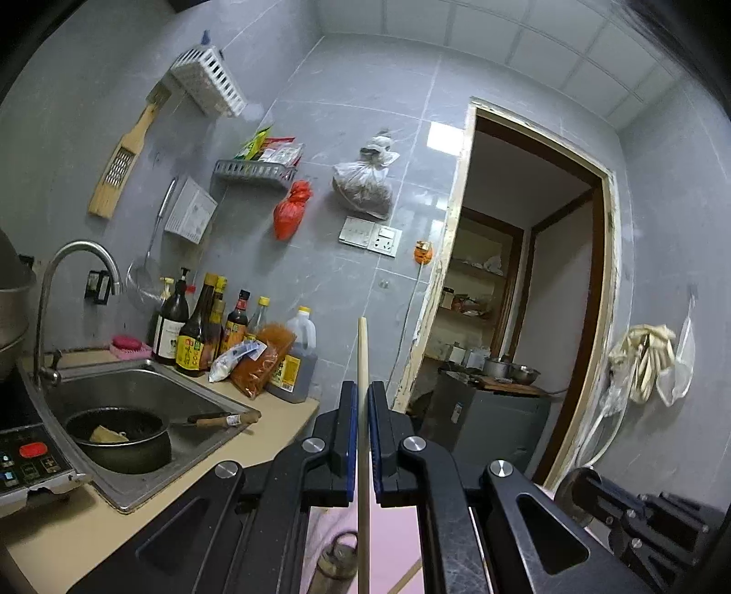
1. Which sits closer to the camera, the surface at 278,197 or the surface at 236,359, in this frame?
the surface at 236,359
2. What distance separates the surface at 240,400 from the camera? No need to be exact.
60 centimeters
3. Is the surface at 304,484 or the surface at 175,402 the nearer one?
the surface at 304,484
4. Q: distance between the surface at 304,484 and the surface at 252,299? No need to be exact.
82 centimeters
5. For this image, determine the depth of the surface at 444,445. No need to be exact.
124 centimeters
